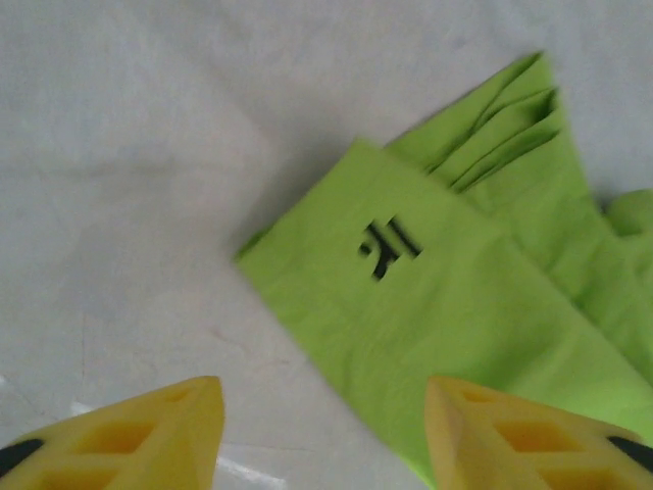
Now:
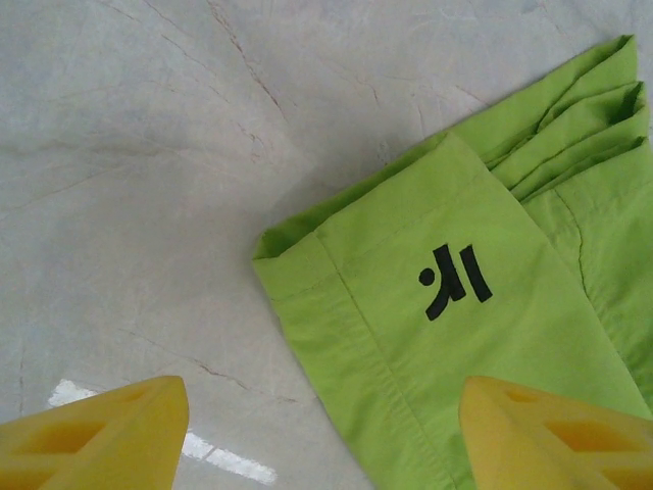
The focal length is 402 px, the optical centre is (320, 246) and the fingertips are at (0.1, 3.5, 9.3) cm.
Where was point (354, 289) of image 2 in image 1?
[310, 271]
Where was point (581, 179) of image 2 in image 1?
[508, 168]
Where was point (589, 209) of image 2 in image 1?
[520, 193]
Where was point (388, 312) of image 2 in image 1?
[342, 283]
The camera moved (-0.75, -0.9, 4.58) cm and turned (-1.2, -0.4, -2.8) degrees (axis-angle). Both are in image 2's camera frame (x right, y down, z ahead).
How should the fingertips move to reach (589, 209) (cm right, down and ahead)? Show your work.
Same point in image 1: (520, 193)
Lens distortion: small
With the camera's turn undone = (520, 193) rotated by (1.2, 0.4, 2.8) degrees = (527, 194)
Parallax in x = 527 - 589 = -62 px
Pixels from centre = 527 - 320 = 207 px
Depth = (focal length × move right - pixels from centre × move ahead) / parallax = (402 × (-0.75) - 207 × 4.58) / (-62) = (-301.5 - 948.06) / (-62) = -1249.56 / (-62) = 20.2 cm
Right of the camera ≈ 13.7 cm
Down from the camera ≈ -1.9 cm
From the fingertips = (right, down, depth) - fingertips = (13.7, -1.9, 20.2) - (0.1, 3.5, 9.3) = (13.6, -5.4, 10.9) cm
Between the fingers? no
